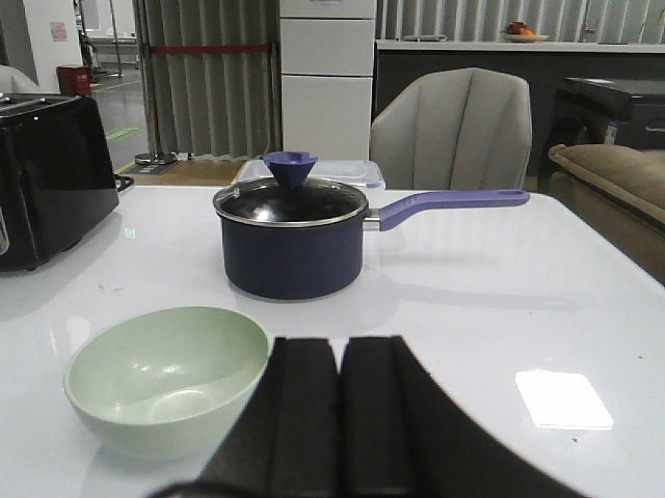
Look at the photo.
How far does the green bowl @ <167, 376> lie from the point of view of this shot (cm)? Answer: roughly 43.2 centimetres
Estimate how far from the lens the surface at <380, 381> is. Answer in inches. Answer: roughly 3.9 inches
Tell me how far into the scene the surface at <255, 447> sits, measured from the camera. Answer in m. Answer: roughly 0.077 metres
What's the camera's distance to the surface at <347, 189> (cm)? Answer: roughly 60.5 centimetres
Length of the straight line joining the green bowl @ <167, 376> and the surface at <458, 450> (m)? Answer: roughly 0.398 metres
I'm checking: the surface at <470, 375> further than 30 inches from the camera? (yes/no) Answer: no
